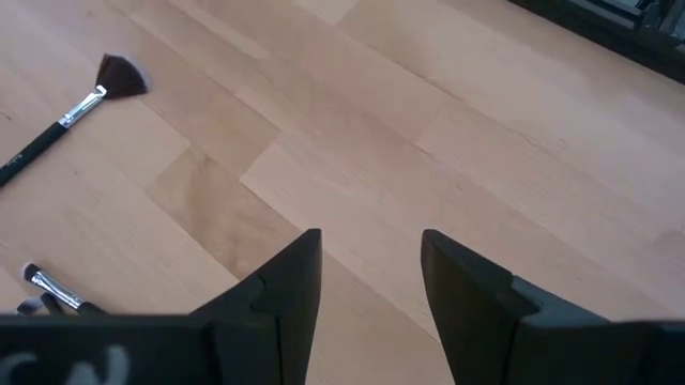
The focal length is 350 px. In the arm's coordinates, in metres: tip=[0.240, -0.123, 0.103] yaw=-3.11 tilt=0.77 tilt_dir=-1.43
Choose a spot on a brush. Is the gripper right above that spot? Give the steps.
Brush: pixel (120, 83)
Where the gripper would land: (376, 297)
Offset right in the picture: about -0.194 m
Offset up in the picture: about 0.161 m
Picture right, in the arm's axes = (cos(yaw), sin(yaw)) = (cos(-3.11), sin(-3.11)) = (-1.000, -0.032)
Picture up, in the arm's axes = (-sin(yaw), cos(yaw)) = (0.032, -1.000)
Move = offset right * picture right + offset up * picture up = -0.194 * (-1.000, -0.032) + 0.161 * (0.032, -1.000) = (0.199, -0.155) m
Target = tip + move = (0.240, -0.123) + (0.199, -0.155) = (0.439, -0.278) m
Distance to move = sqrt(0.199^2 + (-0.155)^2) = 0.252 m
Lined up (within 0.02 m)? 0.252 >= 0.02, so no
